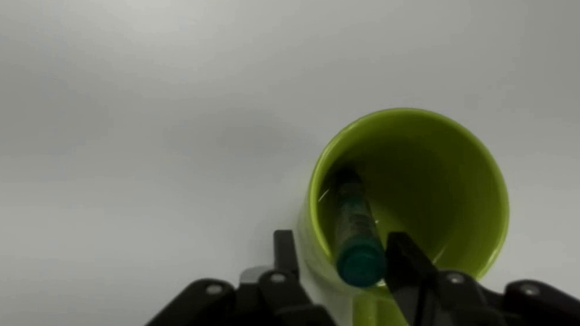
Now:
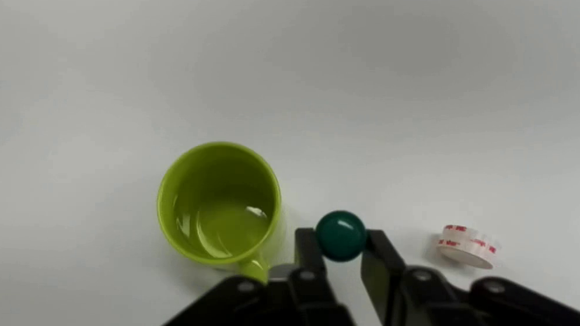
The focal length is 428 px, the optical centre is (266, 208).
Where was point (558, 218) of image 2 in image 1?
out of view
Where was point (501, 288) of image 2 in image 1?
on the gripper
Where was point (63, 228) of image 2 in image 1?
[124, 129]
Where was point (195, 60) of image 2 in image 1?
out of view
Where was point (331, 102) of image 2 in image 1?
[527, 95]
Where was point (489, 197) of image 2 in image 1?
out of view
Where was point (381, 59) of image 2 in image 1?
out of view
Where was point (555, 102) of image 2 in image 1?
out of view
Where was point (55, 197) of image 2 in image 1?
[127, 86]
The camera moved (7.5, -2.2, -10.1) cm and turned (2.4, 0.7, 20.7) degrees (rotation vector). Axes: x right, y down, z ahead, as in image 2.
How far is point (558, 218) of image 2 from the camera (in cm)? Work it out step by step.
Match in image 1: out of view, so can't triangulate
Depth by eye ≈ 35.4 cm
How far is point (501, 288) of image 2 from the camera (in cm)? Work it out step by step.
Match in image 1: it moves with the camera, so can't triangulate
Depth by eye ≈ 11.9 cm
